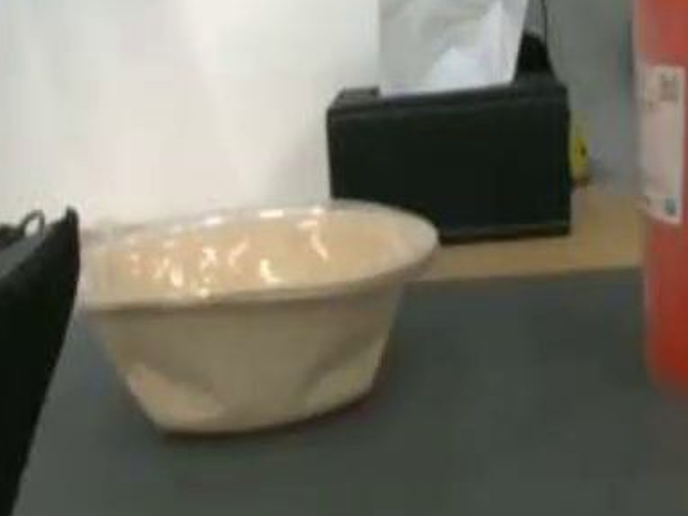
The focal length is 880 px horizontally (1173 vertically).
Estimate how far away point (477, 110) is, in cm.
70.8
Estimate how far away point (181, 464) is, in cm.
45.4
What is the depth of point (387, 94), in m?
0.762
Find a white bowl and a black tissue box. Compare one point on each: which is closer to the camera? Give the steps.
White bowl: at (240, 323), depth ≈ 42.7 cm
Black tissue box: at (473, 162), depth ≈ 71.5 cm
Comparison: 42.7 < 71.5
Closer to the camera: white bowl
